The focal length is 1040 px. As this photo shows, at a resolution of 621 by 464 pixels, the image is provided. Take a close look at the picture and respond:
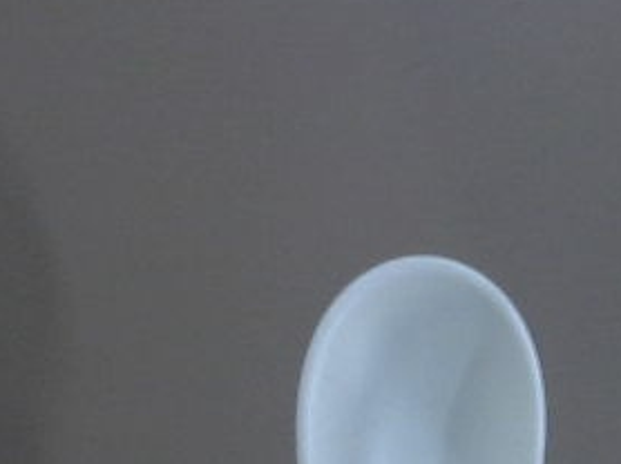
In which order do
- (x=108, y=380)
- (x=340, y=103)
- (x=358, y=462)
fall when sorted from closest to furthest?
(x=358, y=462), (x=108, y=380), (x=340, y=103)

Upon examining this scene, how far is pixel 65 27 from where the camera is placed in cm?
26.1

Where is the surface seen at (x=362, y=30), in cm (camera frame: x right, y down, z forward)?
(1.4, -5.4, 27.7)

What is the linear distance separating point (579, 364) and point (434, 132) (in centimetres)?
7.3

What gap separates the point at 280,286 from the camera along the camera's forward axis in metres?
0.260

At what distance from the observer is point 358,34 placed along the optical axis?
27.7cm

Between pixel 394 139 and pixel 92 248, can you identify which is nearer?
pixel 92 248

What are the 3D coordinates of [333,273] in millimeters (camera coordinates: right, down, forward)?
(6, 10, 263)

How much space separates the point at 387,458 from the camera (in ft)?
0.567

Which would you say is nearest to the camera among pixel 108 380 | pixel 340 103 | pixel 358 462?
pixel 358 462

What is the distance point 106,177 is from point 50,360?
0.046 metres

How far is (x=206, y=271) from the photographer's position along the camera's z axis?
0.257 m

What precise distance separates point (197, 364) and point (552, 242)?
100mm

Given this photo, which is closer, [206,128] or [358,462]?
[358,462]

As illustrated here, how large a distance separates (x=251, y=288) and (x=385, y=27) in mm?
80

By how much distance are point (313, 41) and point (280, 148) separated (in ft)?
0.101

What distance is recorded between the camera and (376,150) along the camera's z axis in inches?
10.70

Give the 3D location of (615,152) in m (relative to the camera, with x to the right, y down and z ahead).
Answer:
(0.085, -0.022, 0.286)

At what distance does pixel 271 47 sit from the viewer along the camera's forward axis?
271mm

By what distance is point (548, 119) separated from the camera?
28.4cm

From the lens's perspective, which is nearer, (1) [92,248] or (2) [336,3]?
(1) [92,248]

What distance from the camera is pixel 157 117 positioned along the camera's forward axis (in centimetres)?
26.2

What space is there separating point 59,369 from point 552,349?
0.125m
